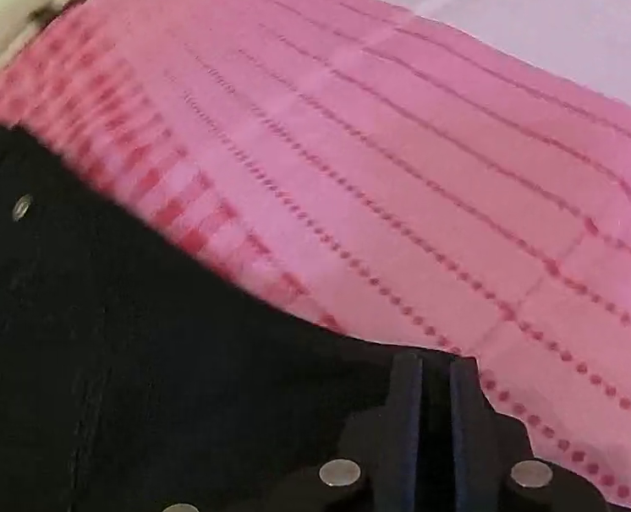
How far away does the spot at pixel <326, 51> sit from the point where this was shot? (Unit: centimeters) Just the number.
25.5

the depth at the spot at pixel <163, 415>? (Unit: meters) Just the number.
0.157

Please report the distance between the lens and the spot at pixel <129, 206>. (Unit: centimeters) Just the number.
25.1

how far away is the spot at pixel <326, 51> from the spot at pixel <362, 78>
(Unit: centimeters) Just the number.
3.6

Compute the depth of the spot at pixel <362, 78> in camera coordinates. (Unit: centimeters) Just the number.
23.3

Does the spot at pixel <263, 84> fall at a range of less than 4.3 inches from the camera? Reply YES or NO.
NO

